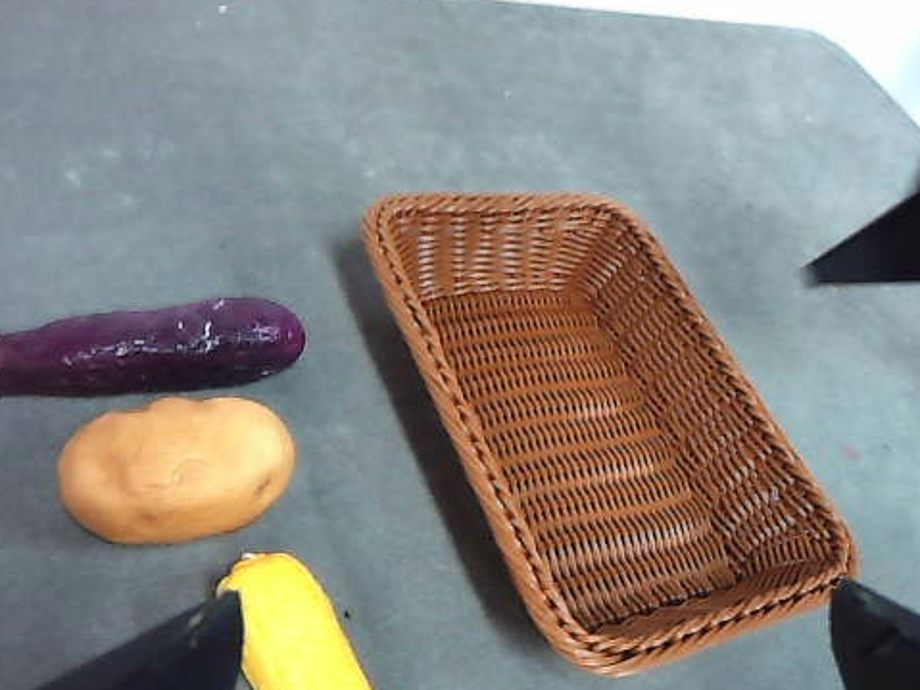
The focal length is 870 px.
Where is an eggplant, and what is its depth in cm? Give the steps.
Position in the image: (216, 341)
Edges: (103, 314), (113, 392)
Span in the image = √((113 - 103)² + (392 - 314)²) = 79 px
True span ≈ 3.7 cm
Depth = focal length · true span / span in the image = 870 · 3.7 / 79 = 40.7 cm
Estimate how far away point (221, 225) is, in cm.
52.1
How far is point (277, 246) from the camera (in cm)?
52.8
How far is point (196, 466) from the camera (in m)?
0.361
